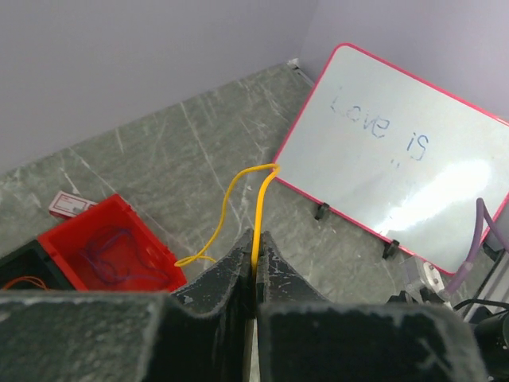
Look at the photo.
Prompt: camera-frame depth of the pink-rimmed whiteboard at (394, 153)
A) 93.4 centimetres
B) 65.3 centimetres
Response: B)

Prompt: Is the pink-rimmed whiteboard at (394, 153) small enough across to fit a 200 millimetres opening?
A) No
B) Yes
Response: A)

